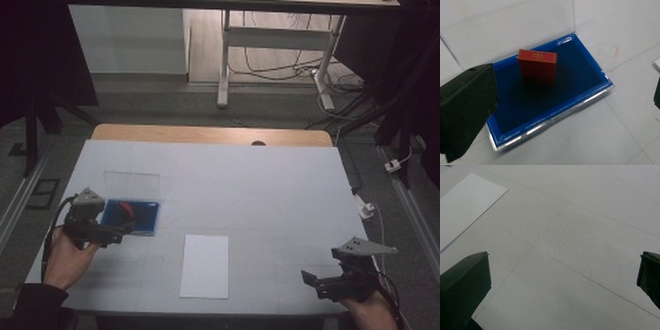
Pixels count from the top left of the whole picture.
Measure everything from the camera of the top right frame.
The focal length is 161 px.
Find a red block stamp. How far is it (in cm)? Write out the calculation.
Pixel: (536, 65)
Endpoints: (519, 65), (555, 69)
Span in the image = √((555 - 519)² + (69 - 65)²) = 36 px
True span ≈ 3.2 cm
Depth = focal length · true span / span in the image = 161 · 3.2 / 36 = 14.3 cm
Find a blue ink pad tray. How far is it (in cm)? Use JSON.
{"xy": [582, 75], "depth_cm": 18.0}
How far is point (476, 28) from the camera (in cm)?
21.2
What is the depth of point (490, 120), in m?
0.15
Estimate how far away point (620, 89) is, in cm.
19.4
